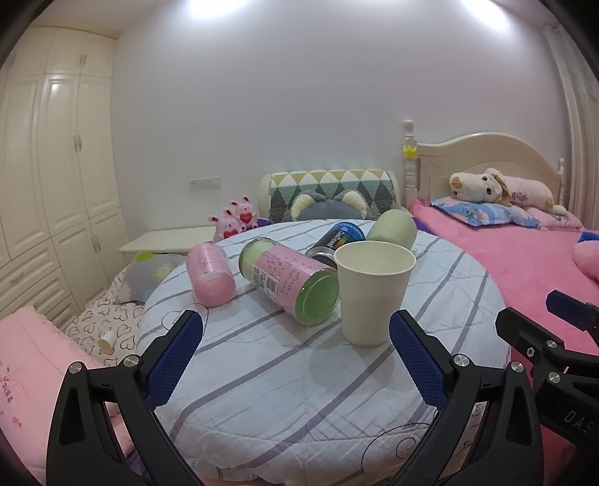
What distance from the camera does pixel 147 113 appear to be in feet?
4.096

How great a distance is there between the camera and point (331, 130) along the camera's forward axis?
46.64 inches

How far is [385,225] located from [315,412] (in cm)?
27.3

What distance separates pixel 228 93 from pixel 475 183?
1.529m

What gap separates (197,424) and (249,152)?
1.386m

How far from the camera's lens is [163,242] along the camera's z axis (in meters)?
1.350

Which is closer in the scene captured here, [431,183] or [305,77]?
[305,77]

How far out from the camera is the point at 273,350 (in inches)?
8.06

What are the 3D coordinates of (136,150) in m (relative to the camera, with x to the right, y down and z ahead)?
(-1.234, -0.740, 1.378)

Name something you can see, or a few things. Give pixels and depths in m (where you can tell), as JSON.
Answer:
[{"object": "dark blue can", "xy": [337, 237], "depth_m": 0.310}, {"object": "wardrobe", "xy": [56, 187]}, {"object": "pink canister", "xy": [210, 273], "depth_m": 0.261}, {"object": "pink-and-green canister", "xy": [288, 279], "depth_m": 0.229}, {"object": "pale green jar", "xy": [393, 226], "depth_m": 0.325}, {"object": "round cloth-covered table", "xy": [285, 393], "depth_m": 0.158}]

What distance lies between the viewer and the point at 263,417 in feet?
0.449

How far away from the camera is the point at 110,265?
4.826 feet

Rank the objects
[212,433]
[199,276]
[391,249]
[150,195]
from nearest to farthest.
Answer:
[212,433]
[391,249]
[199,276]
[150,195]

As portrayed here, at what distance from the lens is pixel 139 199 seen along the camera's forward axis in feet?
5.062

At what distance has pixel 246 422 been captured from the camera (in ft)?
0.435

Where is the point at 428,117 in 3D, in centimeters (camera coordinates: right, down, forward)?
(80.3, -76.4, 105.2)

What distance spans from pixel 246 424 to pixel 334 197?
1.029 metres

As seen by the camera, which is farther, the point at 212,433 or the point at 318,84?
the point at 318,84
